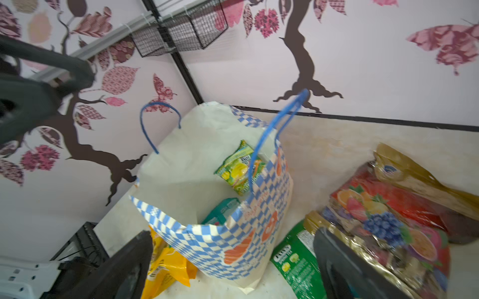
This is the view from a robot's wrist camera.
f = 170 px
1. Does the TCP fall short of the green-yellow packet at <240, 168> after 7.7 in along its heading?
Yes.
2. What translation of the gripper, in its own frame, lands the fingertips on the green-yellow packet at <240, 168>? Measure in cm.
Right by 1.5 cm, then down by 18.1 cm, then forward by 33.1 cm.
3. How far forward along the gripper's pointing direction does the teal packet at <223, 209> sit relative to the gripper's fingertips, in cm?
28.8 cm.
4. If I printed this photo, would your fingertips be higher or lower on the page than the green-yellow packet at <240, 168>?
Lower.
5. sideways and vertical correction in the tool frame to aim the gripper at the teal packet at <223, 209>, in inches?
Left by 1.3 in, then down by 11.2 in.
